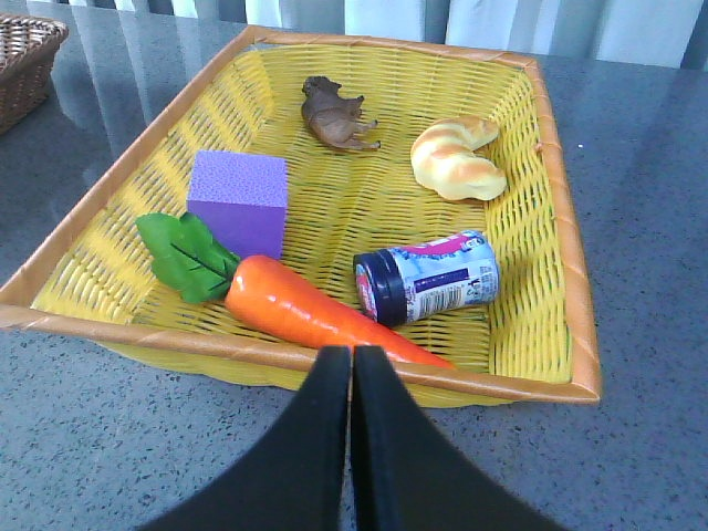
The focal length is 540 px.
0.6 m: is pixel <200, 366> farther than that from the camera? No.
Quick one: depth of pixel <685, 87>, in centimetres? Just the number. 62.1
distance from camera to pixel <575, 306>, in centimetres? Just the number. 27.7
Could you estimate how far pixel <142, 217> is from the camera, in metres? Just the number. 0.309
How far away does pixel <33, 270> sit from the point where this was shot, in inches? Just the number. 10.8
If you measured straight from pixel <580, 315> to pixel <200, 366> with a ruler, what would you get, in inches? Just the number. 7.7
